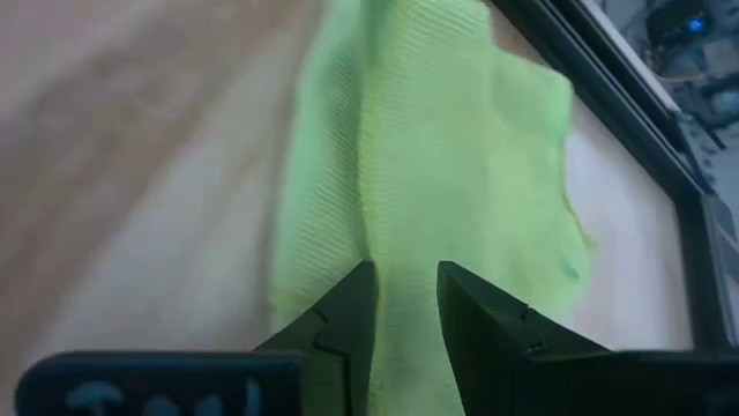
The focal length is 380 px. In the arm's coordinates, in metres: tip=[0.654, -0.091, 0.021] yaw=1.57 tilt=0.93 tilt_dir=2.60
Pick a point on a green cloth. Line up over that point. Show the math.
Green cloth: pixel (424, 185)
Spot straight below the gripper: (359, 287)
Error right in the picture ≈ 0.020 m
Error up in the picture ≈ 0.039 m
Picture right, in the arm's axes = (cos(yaw), sin(yaw)) = (cos(1.57), sin(1.57)) = (0.001, 1.000)
Picture up, in the arm's axes = (-sin(yaw), cos(yaw)) = (-1.000, 0.001)
Move = error right · picture right + error up · picture up = 0.020 · (0.001, 1.000) + 0.039 · (-1.000, 0.001) = (-0.039, 0.020) m
Target = tip + move = (0.654, -0.091) + (-0.039, 0.020) = (0.615, -0.071) m
Length of the move = √((-0.039)² + 0.020²) = 0.044 m
Already lined up (within 0.02 m)? 0.044 ≥ 0.02, so no
